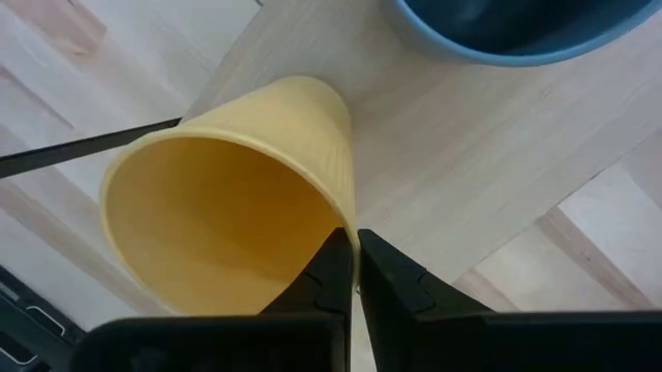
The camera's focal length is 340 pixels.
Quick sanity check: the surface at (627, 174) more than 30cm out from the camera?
no
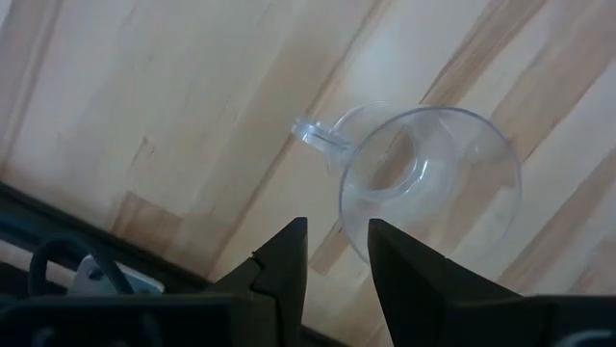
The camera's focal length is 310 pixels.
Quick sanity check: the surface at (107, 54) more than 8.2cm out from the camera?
yes
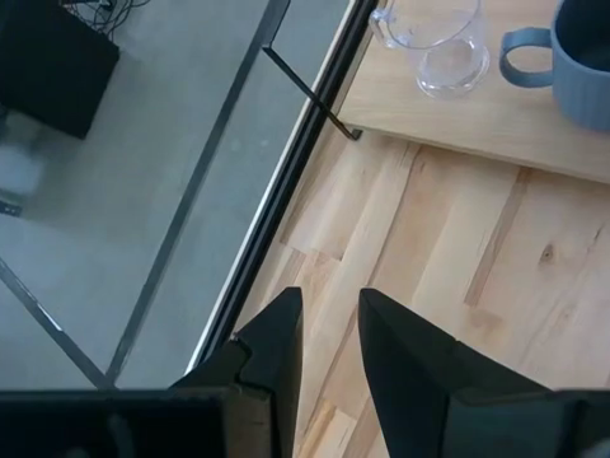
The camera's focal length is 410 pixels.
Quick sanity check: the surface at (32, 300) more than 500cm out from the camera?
no
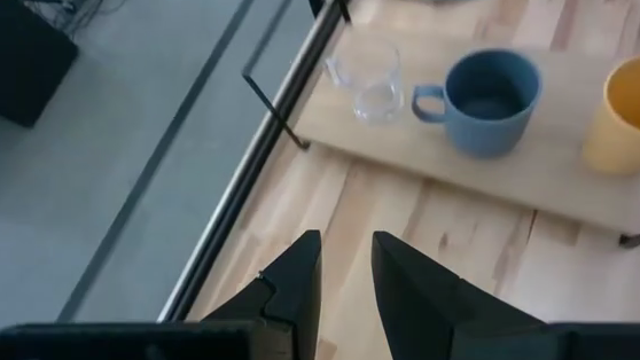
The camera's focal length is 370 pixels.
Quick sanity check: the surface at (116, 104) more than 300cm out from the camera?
no
